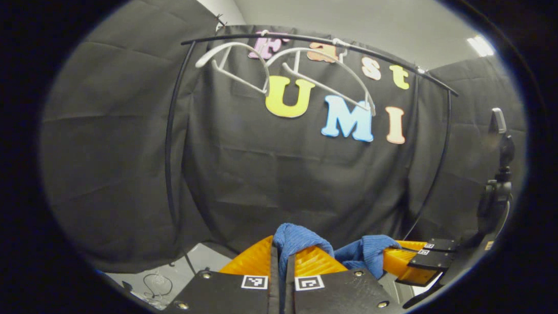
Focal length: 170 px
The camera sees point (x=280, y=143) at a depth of 36.6 in.
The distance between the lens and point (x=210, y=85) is 35.4 in.
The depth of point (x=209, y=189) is 39.4 in.
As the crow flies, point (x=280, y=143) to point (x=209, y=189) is 22.9 in.
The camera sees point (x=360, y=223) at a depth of 35.1 in.
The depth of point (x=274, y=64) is 36.3 in.
